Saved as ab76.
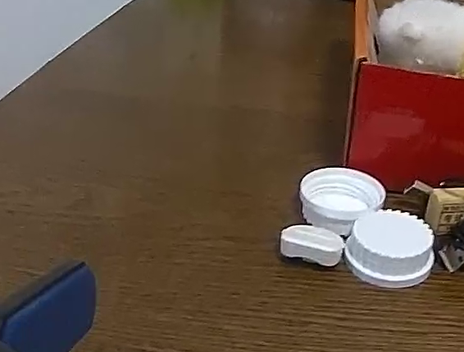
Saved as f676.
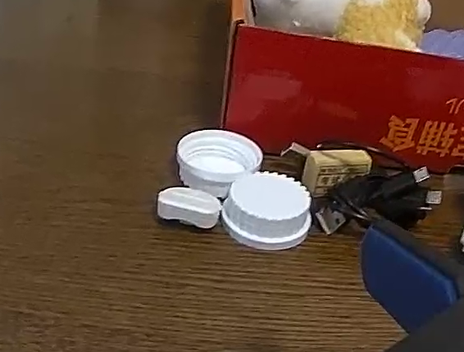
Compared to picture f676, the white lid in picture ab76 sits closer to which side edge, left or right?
right
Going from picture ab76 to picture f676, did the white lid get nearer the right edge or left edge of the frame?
left edge
